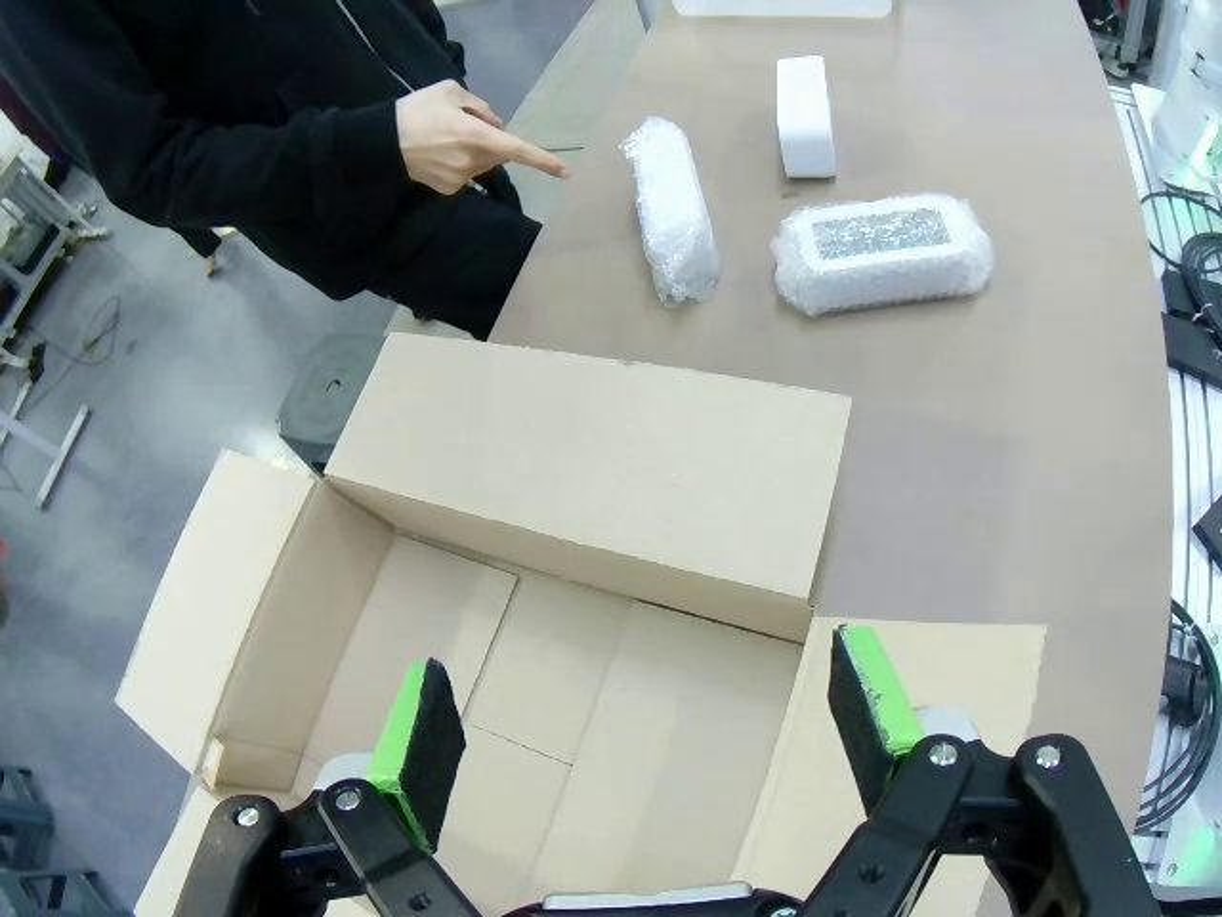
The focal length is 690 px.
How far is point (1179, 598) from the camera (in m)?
0.470
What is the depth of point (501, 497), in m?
0.418
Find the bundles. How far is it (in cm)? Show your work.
Position in the image: (671, 207)
Opposite edges: (639, 217), (706, 202)
Size in the image = sqrt((706 - 639)^2 + (217 - 202)^2) = 69 px
Physical size ≈ 5.5 cm
Depth = focal length * physical size / size in the image = 690 * 5.5 / 69 = 55.0 cm
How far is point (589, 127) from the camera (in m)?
2.170
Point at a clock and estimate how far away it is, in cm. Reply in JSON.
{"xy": [806, 113], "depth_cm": 54.6}
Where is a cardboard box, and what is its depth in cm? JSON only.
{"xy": [592, 478], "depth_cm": 40.4}
